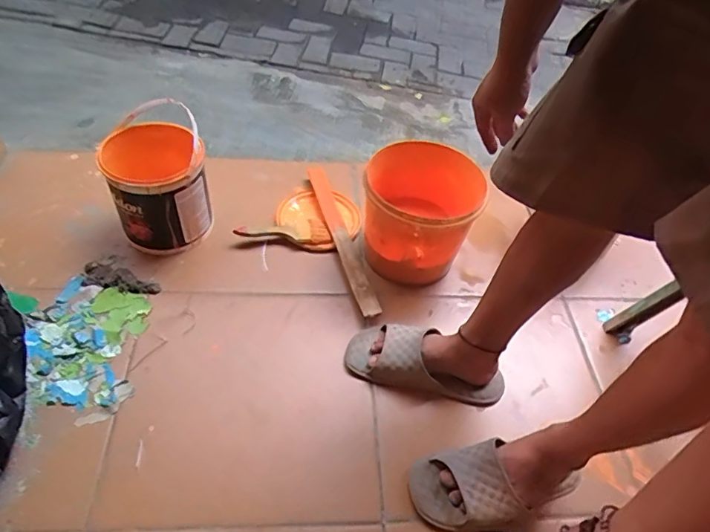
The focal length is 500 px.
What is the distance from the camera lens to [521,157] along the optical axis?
551 mm

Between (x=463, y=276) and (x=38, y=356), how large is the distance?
771mm

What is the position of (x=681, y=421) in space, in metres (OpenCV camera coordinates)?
(0.337, 0.161, 0.521)

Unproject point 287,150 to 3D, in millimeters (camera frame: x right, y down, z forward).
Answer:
(-172, -295, 1291)

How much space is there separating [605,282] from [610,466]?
0.402 metres

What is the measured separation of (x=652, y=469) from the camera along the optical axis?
30.84 inches

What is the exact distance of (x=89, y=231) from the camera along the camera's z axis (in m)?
1.130

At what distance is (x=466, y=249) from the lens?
102.5cm

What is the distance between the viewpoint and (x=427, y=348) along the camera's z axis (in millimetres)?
807

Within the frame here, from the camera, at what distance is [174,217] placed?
928 millimetres

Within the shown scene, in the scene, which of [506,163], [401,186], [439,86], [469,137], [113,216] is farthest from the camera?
[439,86]

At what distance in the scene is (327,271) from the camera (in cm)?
100.9

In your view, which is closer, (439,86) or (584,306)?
(584,306)

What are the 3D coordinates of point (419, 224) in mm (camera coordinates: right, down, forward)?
(107, -70, 842)

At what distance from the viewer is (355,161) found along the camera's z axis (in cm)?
127.6

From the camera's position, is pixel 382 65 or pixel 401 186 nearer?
pixel 401 186

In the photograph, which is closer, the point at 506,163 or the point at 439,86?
the point at 506,163

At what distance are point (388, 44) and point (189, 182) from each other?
67.98 inches

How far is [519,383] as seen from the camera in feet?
3.071

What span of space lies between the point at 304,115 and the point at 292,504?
115.5 centimetres

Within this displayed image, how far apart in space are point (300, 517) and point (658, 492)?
0.539 metres

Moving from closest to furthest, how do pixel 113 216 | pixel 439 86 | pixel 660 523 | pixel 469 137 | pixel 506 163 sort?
pixel 660 523
pixel 506 163
pixel 113 216
pixel 469 137
pixel 439 86

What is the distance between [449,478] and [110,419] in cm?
52.0
